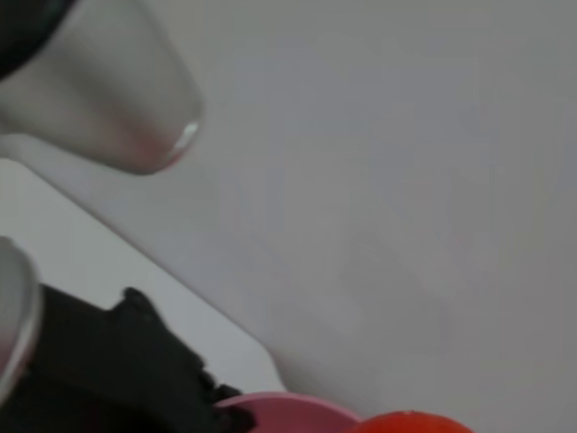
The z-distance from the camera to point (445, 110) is 36 centimeters.
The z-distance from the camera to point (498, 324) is 38 centimeters.
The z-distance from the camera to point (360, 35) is 38 centimeters.
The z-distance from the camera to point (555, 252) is 35 centimeters.
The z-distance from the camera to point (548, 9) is 31 centimeters.
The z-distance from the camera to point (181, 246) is 56 centimeters.
